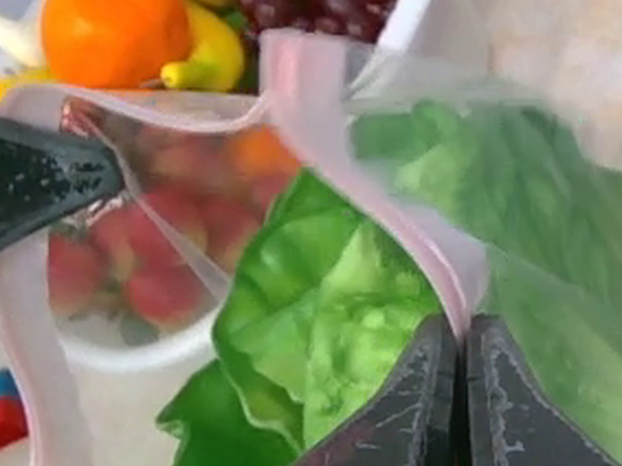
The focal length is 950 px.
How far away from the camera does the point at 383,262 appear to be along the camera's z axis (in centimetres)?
19.9

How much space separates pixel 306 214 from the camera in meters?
0.206

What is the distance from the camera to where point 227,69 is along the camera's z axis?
1.808ft

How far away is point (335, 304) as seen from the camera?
0.667 ft

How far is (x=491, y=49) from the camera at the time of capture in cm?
64.9

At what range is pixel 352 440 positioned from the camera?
3.77 inches

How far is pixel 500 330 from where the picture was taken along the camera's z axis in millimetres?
134

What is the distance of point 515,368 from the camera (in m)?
0.117
